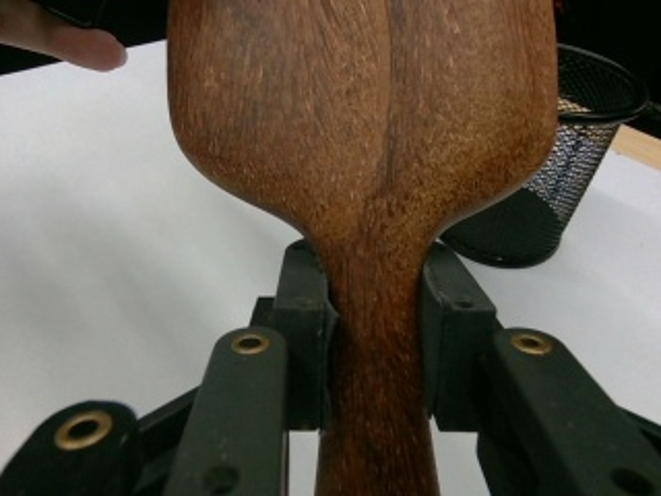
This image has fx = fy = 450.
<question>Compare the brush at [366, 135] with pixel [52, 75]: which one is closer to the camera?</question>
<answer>the brush at [366, 135]</answer>
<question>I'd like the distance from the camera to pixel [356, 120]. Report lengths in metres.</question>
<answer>0.085 m</answer>
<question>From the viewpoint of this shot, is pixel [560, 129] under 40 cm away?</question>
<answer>yep</answer>
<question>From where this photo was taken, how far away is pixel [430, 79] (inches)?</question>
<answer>3.3 in</answer>
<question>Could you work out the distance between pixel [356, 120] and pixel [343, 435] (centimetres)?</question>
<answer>5.7 cm</answer>
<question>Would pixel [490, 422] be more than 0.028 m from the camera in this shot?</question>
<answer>yep</answer>
